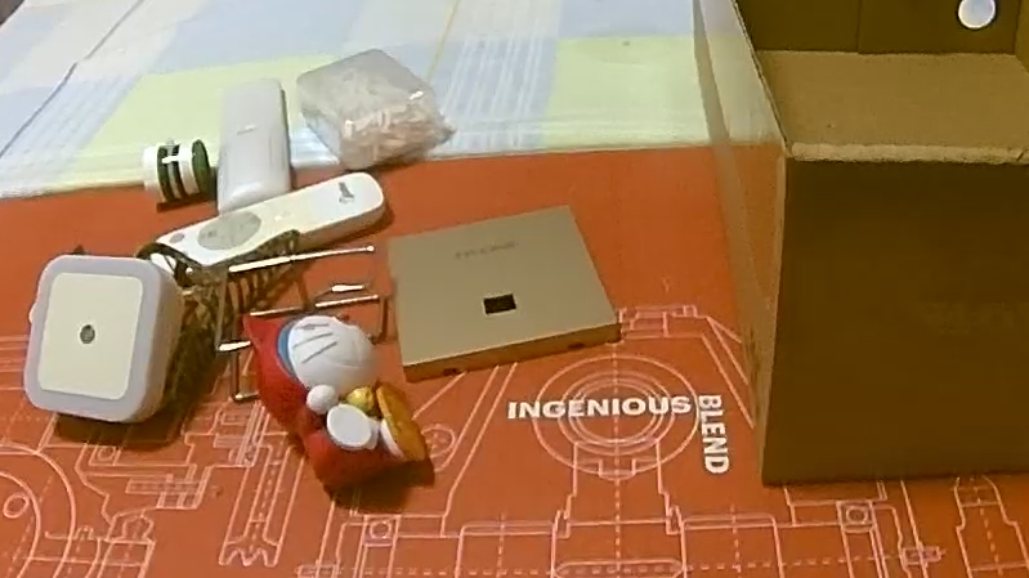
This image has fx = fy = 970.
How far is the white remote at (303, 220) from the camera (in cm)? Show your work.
Actual span ~ 9.9 cm
Endpoints: (185, 257), (384, 196)
Span in pixels = sqrt((384 - 185)**2 + (257 - 196)**2) = 208 px
Distance = focal length * actual span / span in pixels = 970 * 9.9 / 208 = 46.2 cm
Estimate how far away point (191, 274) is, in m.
0.414
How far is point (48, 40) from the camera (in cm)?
70.2
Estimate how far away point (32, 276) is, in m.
0.462
